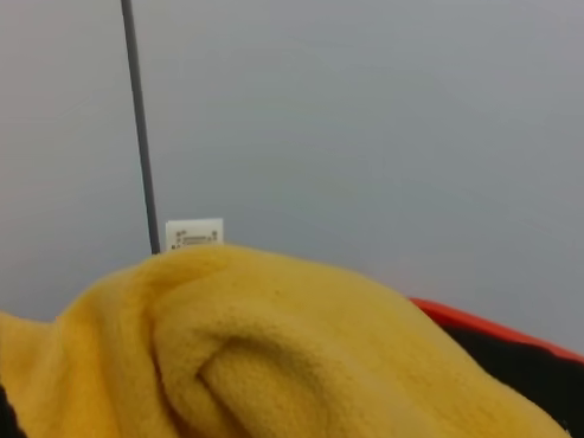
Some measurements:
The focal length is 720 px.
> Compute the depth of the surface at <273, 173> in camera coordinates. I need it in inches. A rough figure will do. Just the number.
13
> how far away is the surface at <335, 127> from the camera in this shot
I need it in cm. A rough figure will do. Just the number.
33
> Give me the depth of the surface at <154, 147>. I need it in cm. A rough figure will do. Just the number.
30
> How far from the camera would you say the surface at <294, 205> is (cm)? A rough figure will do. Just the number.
34
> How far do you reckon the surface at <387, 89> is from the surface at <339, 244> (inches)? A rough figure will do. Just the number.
3
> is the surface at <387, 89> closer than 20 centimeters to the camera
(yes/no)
No
